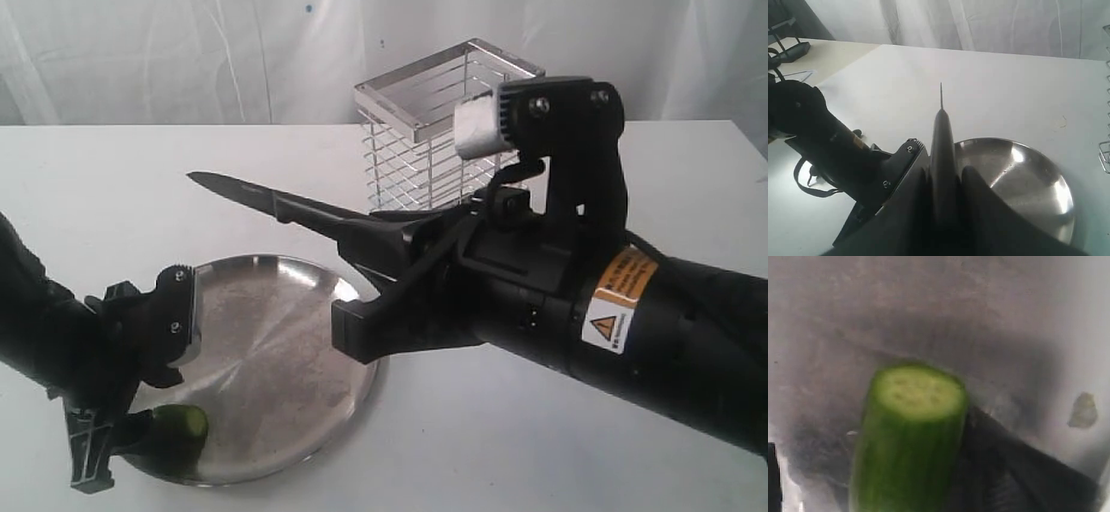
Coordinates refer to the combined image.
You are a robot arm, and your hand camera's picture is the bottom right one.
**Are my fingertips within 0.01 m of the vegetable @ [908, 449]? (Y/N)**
N

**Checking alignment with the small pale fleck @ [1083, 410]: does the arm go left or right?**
right

